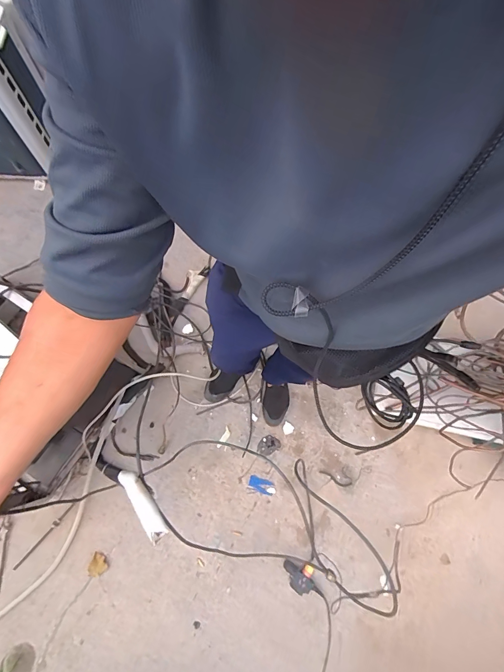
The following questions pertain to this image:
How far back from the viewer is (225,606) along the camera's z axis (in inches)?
47.52

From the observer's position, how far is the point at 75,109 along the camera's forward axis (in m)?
0.216

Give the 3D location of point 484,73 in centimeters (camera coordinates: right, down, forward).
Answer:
(10.6, -11.9, 15.7)

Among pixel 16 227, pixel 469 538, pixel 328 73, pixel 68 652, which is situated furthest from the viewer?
pixel 16 227

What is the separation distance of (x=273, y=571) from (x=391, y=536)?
460mm

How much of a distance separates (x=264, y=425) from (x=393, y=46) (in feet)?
4.350

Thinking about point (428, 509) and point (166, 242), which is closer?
point (166, 242)

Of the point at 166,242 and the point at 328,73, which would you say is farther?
the point at 166,242

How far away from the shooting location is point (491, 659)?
1.203m

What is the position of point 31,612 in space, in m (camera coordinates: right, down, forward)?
(-0.760, 0.953, 1.191)

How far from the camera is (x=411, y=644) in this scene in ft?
3.903

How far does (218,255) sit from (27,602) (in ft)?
5.003

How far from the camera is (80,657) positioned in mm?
1152

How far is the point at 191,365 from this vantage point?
4.748 ft

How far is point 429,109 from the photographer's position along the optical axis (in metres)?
0.175

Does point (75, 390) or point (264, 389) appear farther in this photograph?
point (264, 389)

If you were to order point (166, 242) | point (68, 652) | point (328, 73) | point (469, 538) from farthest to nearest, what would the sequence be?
point (469, 538) > point (68, 652) > point (166, 242) > point (328, 73)

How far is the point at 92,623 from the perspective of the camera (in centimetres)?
117.5

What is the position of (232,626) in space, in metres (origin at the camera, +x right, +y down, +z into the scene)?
(-0.067, 1.005, 1.195)

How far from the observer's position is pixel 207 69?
19.0 centimetres

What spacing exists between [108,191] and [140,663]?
1.528m

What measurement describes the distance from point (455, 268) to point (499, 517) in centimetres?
155.2

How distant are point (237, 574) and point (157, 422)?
0.616m
